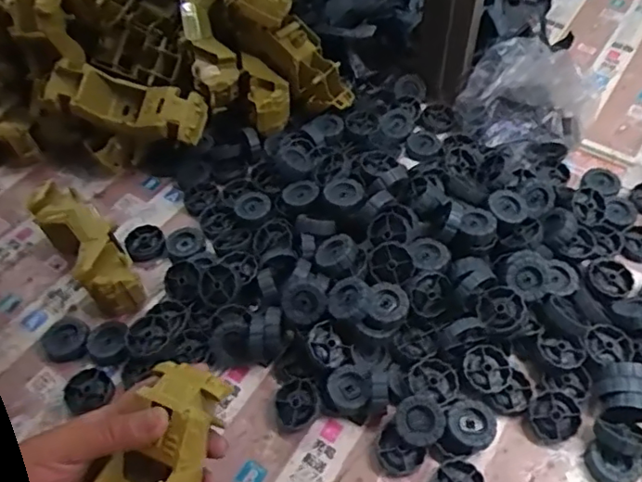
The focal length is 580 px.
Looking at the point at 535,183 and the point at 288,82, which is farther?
the point at 288,82

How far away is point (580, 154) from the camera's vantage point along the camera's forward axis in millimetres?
664

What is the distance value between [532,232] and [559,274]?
0.154 ft

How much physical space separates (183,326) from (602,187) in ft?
1.512

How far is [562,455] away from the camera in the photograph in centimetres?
46.2

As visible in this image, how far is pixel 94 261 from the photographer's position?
1.727 feet

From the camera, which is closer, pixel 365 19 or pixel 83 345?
pixel 83 345

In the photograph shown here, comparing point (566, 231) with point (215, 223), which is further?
point (215, 223)

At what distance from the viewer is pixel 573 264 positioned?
0.545m

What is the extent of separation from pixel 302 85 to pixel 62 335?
0.379 metres

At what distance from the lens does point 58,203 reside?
580 mm

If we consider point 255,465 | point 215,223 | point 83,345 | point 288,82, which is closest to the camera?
point 255,465

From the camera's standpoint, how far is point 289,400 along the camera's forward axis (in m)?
0.476

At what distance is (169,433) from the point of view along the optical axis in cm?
36.6

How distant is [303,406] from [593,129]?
0.504m

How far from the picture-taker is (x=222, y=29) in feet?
2.309

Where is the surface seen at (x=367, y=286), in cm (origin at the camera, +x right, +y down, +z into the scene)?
(4.0, 3.9, 49.5)

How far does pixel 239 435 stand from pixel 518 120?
448 millimetres

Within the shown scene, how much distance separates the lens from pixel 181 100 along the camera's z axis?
24.41 inches

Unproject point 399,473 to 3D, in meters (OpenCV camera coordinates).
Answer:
(0.061, 0.181, 0.451)

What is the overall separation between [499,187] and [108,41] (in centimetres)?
49.3

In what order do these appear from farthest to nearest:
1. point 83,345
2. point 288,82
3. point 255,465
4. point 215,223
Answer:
point 288,82
point 215,223
point 83,345
point 255,465

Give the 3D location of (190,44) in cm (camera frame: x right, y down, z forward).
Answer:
(-14.9, -22.4, 66.2)
